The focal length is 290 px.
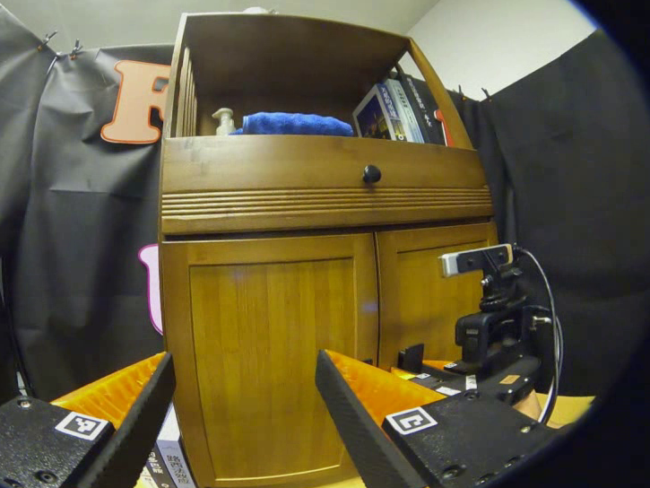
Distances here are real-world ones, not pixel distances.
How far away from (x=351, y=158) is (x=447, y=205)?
17.7 cm

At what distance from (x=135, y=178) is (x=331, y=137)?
0.488m

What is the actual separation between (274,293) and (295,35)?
63.6 cm

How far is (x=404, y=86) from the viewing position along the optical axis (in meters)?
0.581

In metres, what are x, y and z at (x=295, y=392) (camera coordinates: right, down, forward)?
(-0.024, 0.222, 0.332)

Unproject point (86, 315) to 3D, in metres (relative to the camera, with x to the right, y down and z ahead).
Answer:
(-0.494, 0.195, 0.443)

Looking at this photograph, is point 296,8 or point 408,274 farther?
point 296,8

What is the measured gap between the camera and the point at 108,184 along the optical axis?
1.646 ft

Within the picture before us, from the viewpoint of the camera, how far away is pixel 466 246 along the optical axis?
433 millimetres

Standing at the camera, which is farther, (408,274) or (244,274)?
(408,274)

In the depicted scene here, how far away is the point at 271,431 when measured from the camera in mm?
319

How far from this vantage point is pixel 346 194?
36.6 centimetres

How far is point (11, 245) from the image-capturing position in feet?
0.976

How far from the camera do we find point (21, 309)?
307 mm

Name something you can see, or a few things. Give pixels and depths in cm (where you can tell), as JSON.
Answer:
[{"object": "wooden shoe cabinet", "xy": [279, 204], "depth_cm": 33.5}, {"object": "box", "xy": [173, 461]}, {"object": "small black handle", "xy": [372, 174], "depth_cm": 36.5}, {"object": "blue cloth", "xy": [295, 125], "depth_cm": 38.3}, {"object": "white bottle", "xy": [223, 119], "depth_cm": 52.2}]

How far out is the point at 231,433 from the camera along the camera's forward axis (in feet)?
0.982

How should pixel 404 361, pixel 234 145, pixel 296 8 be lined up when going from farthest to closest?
pixel 296 8
pixel 404 361
pixel 234 145

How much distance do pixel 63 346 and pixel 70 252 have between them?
246mm
